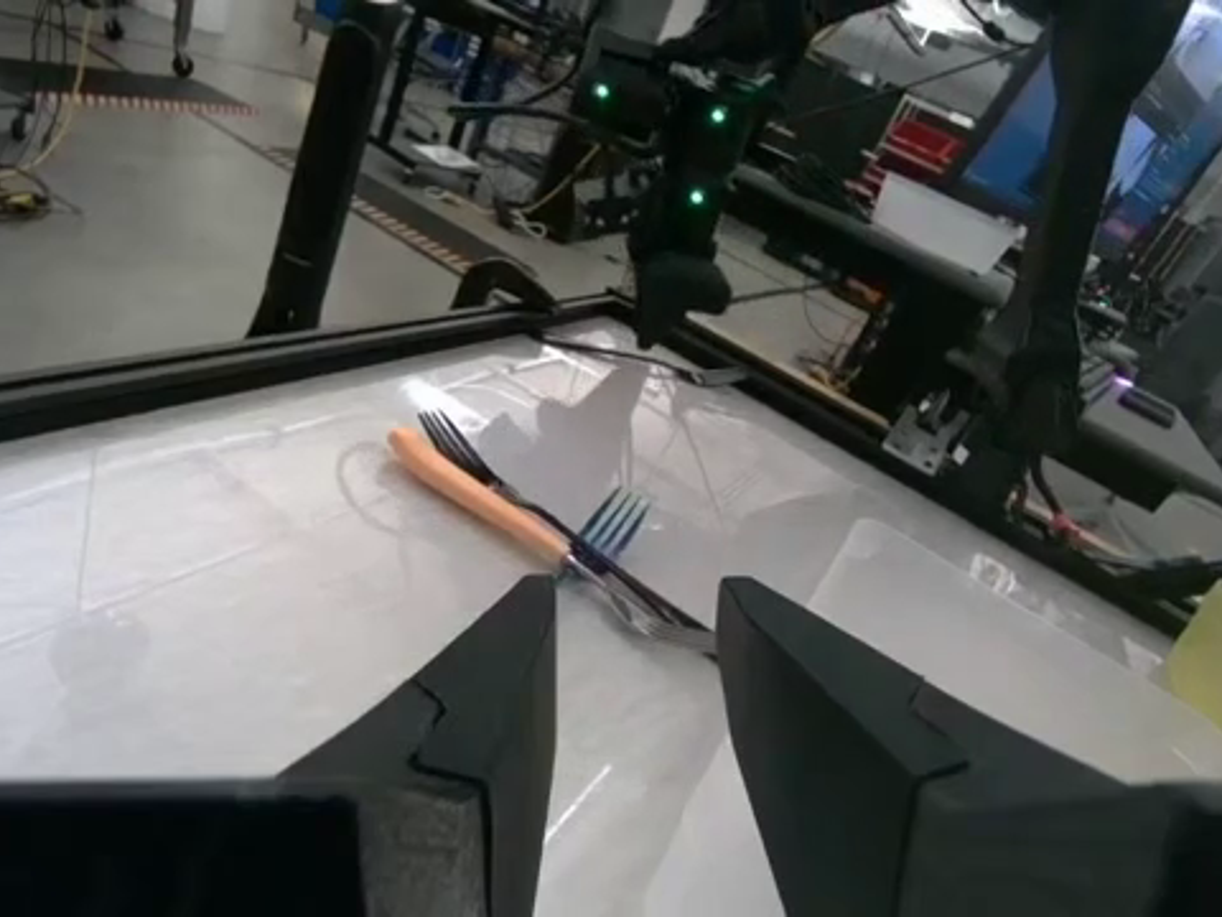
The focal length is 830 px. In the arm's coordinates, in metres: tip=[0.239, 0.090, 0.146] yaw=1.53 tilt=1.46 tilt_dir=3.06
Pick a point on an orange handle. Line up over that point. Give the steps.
Orange handle: at (426, 462)
Where the gripper would land: below the image
Offset right in the image: about -0.031 m
Offset up in the image: about 0.281 m
Image right, in the arm's axes = (cos(yaw), sin(yaw)) = (cos(1.53), sin(1.53)) = (0.041, 0.999)
Image up, in the arm's axes = (-sin(yaw), cos(yaw)) = (-0.999, 0.041)
Move = offset right * image right + offset up * image up = -0.031 * (0.041, 0.999) + 0.281 * (-0.999, 0.041) = (-0.282, -0.019) m
New position = tip + move = (0.239, 0.090) + (-0.282, -0.019) = (-0.043, 0.071) m
Distance to move = sqrt((-0.282)^2 + (-0.019)^2) = 0.283 m
Already lined up (within 0.02 m)? 0.283 >= 0.02, so no
